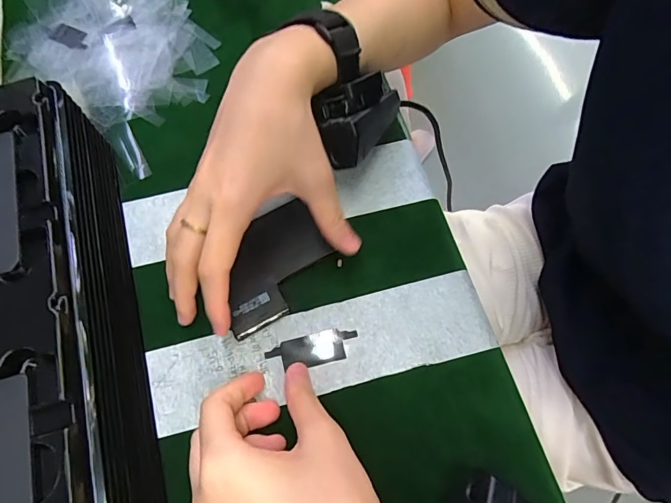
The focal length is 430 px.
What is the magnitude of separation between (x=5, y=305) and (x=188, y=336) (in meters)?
0.099

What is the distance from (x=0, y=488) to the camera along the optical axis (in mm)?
179

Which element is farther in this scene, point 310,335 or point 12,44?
point 12,44

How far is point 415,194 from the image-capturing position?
0.306 meters

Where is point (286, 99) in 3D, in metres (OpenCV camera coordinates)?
(-0.027, -0.083, 0.237)

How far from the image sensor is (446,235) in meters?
0.294

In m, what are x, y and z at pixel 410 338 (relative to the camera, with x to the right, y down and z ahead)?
(0.046, 0.054, 0.269)

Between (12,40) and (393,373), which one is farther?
(12,40)

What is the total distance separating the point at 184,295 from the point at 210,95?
171 mm

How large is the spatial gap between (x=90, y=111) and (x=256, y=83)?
17.8 cm

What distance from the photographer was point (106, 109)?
33.3 cm

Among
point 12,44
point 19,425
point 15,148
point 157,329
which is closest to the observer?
point 19,425

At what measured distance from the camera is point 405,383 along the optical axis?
0.257 m

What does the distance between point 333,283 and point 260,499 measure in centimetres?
13.3

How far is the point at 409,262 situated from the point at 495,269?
0.185 metres

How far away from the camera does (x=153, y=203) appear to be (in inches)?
11.89

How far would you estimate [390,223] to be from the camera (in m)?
0.298

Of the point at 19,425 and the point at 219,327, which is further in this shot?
the point at 219,327

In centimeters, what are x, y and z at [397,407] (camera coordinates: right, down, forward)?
(3.5, 9.0, 25.1)

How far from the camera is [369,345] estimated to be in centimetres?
26.7

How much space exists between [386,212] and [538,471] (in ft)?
0.570

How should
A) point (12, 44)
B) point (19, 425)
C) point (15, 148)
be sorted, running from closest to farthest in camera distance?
1. point (19, 425)
2. point (15, 148)
3. point (12, 44)

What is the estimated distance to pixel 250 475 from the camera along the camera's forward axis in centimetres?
18.7
